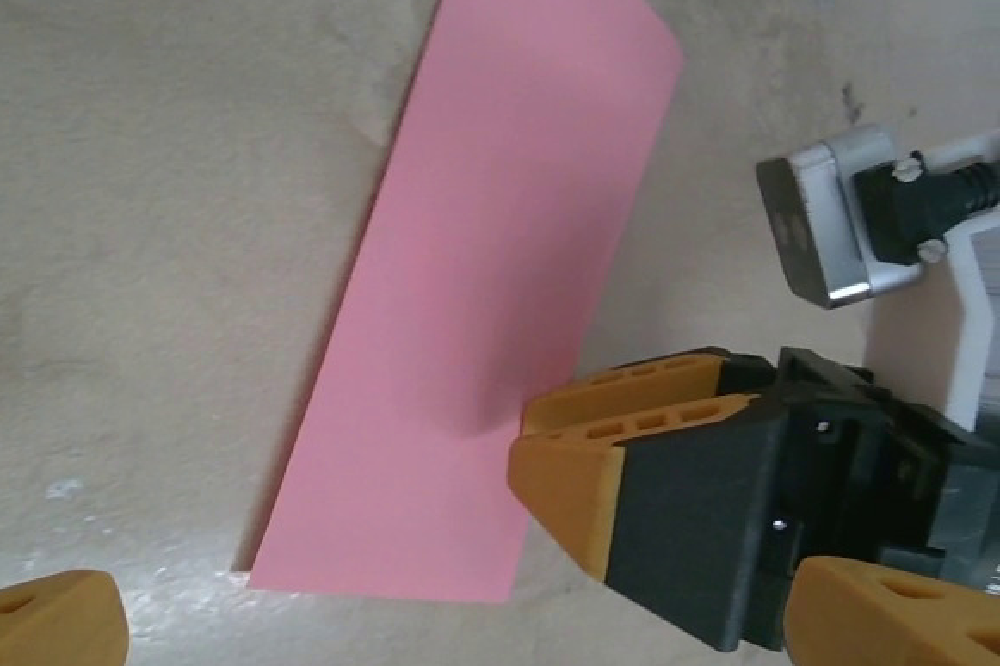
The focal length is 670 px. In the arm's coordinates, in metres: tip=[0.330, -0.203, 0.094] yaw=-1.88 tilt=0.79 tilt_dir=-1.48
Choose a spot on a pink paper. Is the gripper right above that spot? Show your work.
Pink paper: pixel (546, 76)
Where the gripper would land: (214, 454)
Offset right in the image: about 0.105 m
Offset up in the image: about 0.095 m
Image right, in the arm's axes = (cos(yaw), sin(yaw)) = (cos(-1.88), sin(-1.88)) = (-0.304, -0.953)
Image up, in the arm's axes = (-sin(yaw), cos(yaw)) = (0.953, -0.304)
Move = offset right * image right + offset up * image up = 0.105 * (-0.304, -0.953) + 0.095 * (0.953, -0.304) = (0.059, -0.129) m
Target = tip + move = (0.330, -0.203) + (0.059, -0.129) = (0.389, -0.332) m
Length of the move = sqrt(0.059^2 + (-0.129)^2) = 0.142 m
Lined up (within 0.02 m)? 0.142 >= 0.02, so no
